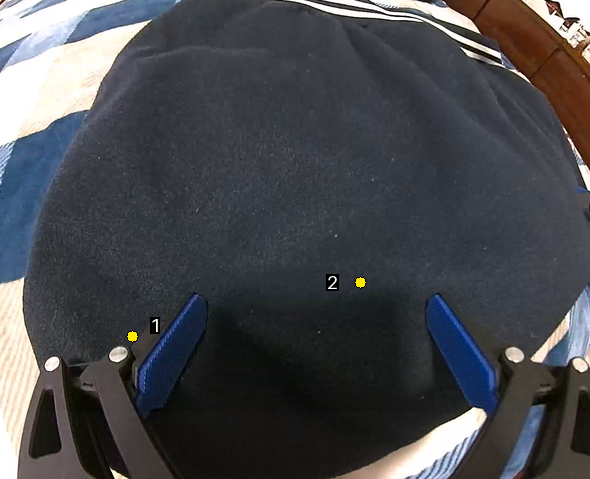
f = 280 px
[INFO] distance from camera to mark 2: 12.1 cm.
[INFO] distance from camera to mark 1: 9.9 cm.
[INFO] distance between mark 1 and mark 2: 10.6 cm.
